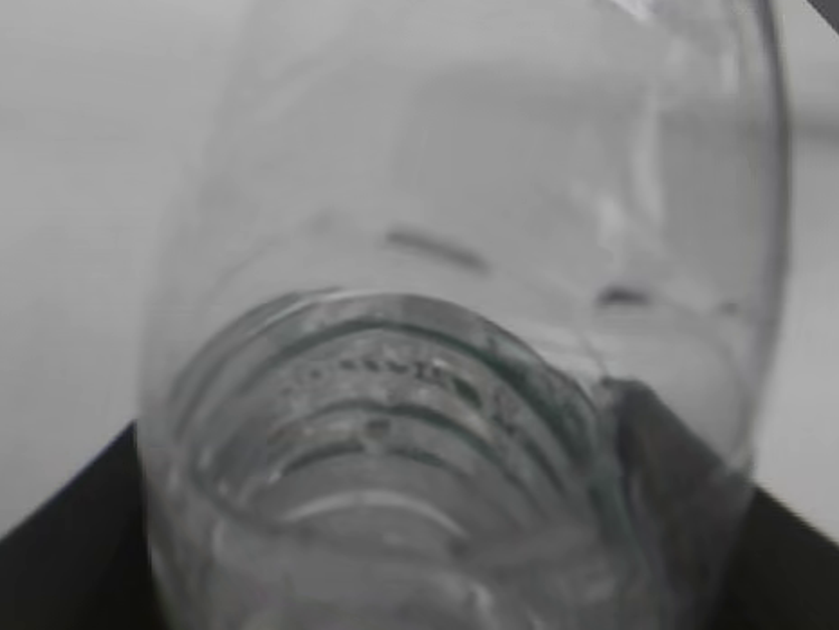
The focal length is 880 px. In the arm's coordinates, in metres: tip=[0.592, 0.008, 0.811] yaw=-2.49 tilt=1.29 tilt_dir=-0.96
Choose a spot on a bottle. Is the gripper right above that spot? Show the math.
Bottle: pixel (525, 143)
Going straight down, the gripper lands: below the picture
Gap right in the picture: about 0.061 m
Gap up in the picture: about 0.199 m
Picture right, in the arm's axes = (cos(yaw), sin(yaw)) = (cos(-2.49), sin(-2.49)) = (-0.795, -0.606)
Picture up, in the arm's axes = (-sin(yaw), cos(yaw)) = (0.606, -0.795)
Move = gap right * picture right + gap up * picture up = 0.061 * (-0.795, -0.606) + 0.199 * (0.606, -0.795) = (0.072, -0.195) m
Target = tip + move = (0.592, 0.008) + (0.072, -0.195) = (0.664, -0.187) m
Distance to move = sqrt(0.072^2 + (-0.195)^2) = 0.208 m
Lined up (within 0.02 m)? 0.208 >= 0.02, so no
